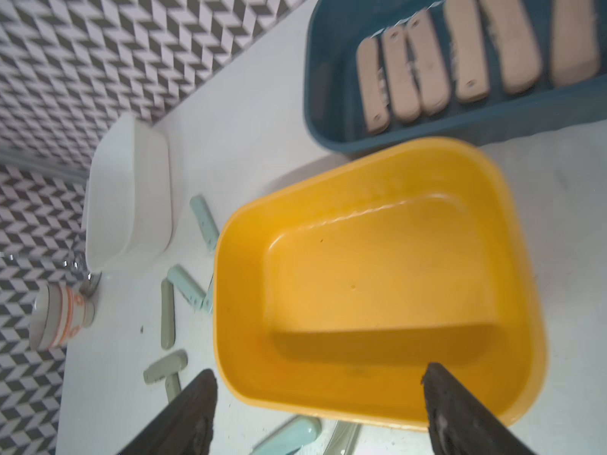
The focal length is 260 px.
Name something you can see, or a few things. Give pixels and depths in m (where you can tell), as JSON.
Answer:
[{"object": "white box", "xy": [126, 204]}, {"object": "table", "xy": [237, 118], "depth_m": 0.359}, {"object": "dark blue box", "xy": [434, 130]}, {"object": "yellow box", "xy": [512, 256]}]

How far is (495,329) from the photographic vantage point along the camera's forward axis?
173 mm

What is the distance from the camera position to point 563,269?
0.544ft

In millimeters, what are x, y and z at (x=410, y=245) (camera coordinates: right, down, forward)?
(88, 14, 214)

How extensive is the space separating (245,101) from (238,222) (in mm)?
191

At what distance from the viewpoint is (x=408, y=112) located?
0.23 m

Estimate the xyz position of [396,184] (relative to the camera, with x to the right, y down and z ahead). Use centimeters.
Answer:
(7.4, -3.2, 20.7)

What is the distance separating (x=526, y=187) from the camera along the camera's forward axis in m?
0.18

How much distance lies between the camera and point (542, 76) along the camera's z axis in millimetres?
195

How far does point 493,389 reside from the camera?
0.493 feet

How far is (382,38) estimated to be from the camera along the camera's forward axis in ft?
0.85

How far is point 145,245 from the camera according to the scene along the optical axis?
39.2cm

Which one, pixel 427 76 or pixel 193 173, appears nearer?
pixel 427 76

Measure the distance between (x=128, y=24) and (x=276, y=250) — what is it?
1.302 feet

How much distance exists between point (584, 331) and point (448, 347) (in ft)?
0.24

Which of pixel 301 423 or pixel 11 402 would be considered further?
pixel 11 402

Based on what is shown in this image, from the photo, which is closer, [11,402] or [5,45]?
[5,45]

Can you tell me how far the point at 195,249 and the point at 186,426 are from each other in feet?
1.01
